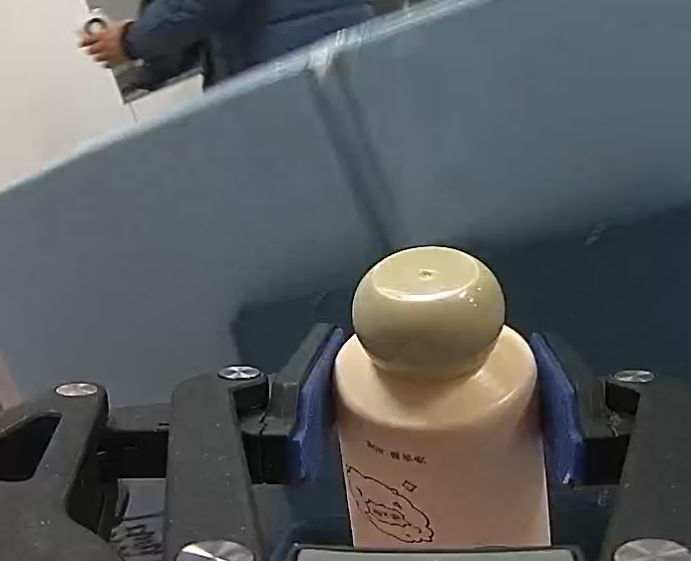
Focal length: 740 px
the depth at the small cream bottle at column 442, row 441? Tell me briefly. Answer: Estimated at 112 millimetres.
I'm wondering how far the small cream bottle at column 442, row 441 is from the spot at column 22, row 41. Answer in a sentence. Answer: It's about 2862 millimetres.
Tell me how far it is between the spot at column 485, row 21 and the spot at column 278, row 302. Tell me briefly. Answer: Looks like 141 millimetres.
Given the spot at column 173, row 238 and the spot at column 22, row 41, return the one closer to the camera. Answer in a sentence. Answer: It looks like the spot at column 173, row 238 is nearer.
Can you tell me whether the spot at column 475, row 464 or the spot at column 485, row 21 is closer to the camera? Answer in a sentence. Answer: The nearer one is the spot at column 475, row 464.
